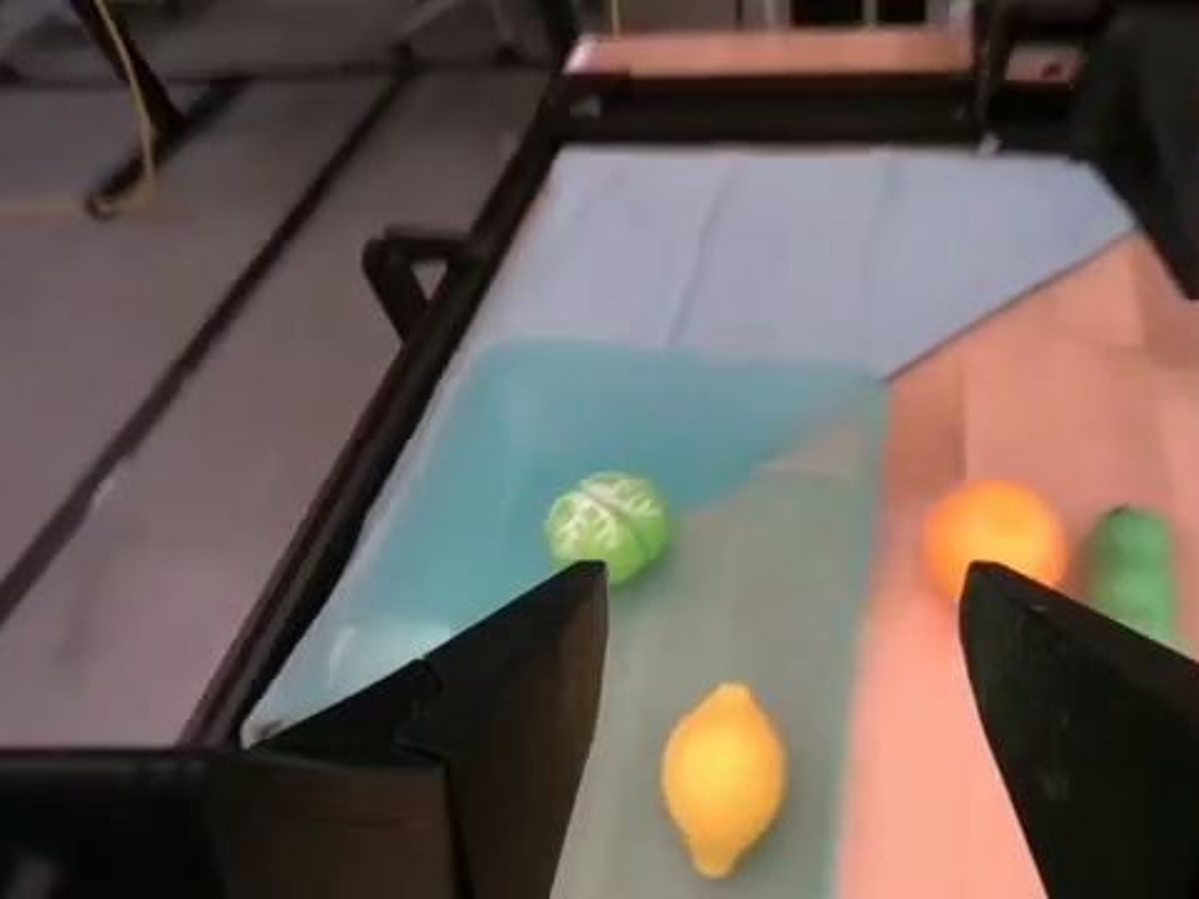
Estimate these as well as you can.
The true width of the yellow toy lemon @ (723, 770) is 44 mm.
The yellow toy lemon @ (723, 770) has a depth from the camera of 268 mm.
